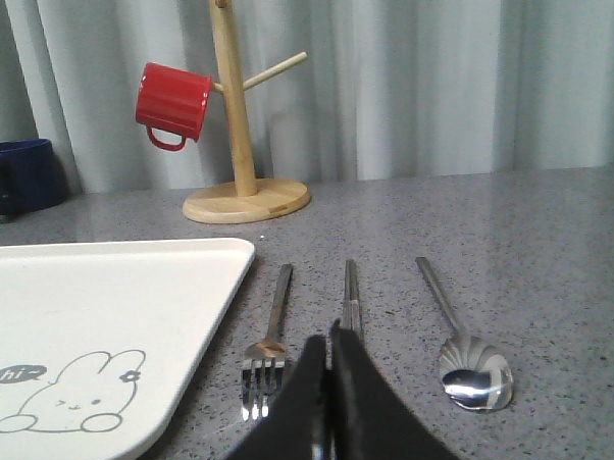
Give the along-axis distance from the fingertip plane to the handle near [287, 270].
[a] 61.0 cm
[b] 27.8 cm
b
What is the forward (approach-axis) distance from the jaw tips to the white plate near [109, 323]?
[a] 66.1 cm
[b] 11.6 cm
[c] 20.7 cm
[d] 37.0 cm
c
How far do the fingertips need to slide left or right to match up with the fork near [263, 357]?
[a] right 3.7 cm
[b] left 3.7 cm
b
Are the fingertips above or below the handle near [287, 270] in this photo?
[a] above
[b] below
b
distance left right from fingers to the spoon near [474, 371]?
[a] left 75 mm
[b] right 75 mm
b
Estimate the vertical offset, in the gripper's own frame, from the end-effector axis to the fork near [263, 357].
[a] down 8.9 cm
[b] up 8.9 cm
a
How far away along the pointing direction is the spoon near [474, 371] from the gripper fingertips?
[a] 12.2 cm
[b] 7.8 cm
a
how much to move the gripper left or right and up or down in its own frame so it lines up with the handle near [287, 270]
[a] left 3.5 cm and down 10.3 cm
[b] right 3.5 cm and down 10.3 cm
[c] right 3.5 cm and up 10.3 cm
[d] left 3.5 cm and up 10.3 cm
a
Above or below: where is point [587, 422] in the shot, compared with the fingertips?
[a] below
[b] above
a
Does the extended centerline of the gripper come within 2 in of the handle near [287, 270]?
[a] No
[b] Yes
a
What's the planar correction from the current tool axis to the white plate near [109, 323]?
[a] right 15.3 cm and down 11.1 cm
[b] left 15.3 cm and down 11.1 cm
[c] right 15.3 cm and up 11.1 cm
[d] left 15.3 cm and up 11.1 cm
b
